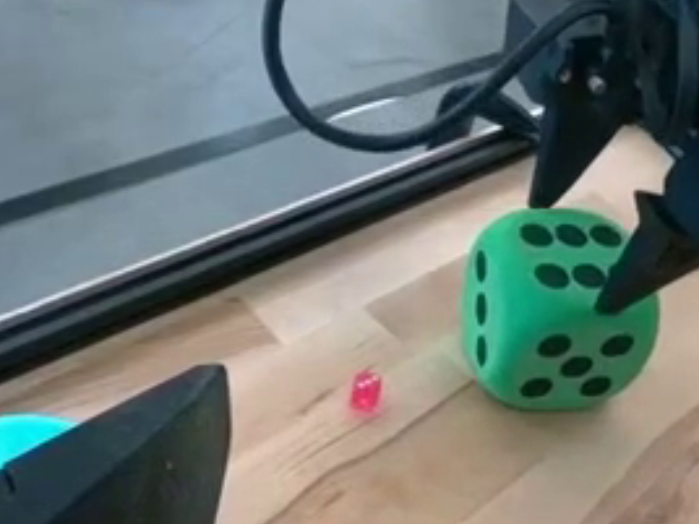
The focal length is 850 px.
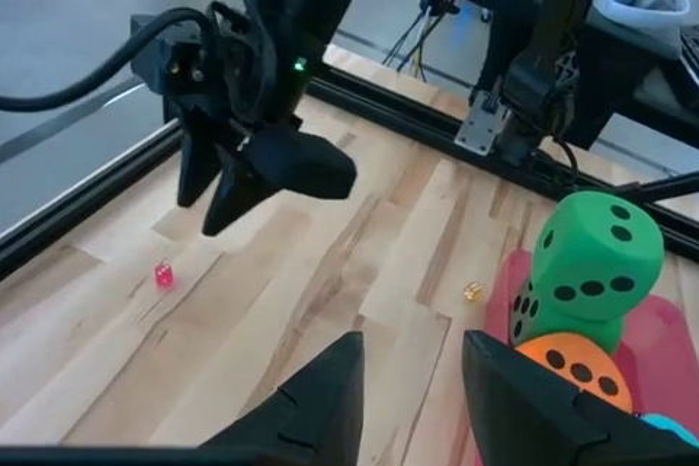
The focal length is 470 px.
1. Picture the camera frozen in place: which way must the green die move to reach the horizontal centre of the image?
left
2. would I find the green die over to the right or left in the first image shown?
right
